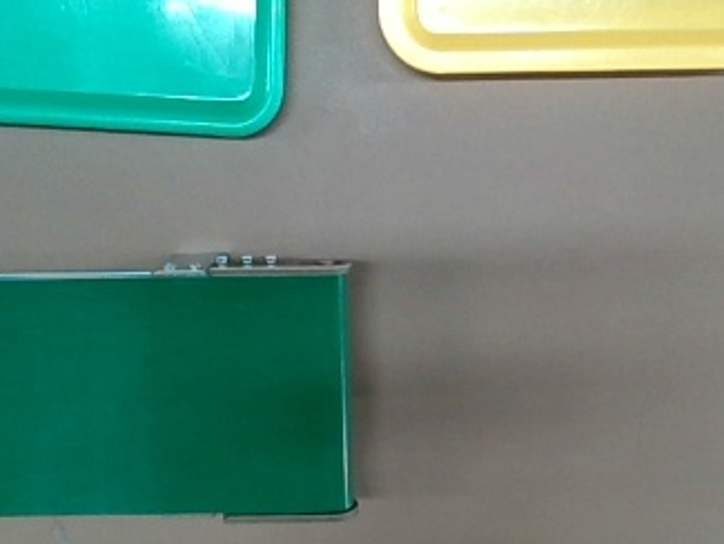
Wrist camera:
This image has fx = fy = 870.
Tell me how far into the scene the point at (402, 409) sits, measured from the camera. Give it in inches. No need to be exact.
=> Approx. 23 inches
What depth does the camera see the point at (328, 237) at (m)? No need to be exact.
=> Approx. 0.57 metres
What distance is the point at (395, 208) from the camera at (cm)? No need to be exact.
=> Approx. 56 centimetres
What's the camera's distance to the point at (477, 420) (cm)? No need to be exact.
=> Approx. 59 centimetres
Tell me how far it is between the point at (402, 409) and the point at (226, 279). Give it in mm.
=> Approx. 159 millimetres
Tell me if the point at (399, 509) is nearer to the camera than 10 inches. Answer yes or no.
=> No
